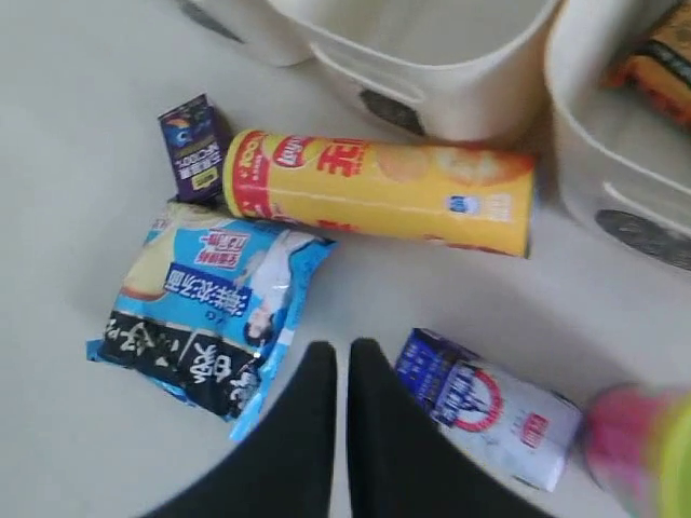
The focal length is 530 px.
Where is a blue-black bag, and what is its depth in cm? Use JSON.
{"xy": [205, 308], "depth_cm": 37.5}
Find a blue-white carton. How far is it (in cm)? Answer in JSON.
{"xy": [490, 404], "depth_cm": 29.8}
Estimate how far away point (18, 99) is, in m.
0.575
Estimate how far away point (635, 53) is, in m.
0.345
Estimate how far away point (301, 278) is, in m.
0.375
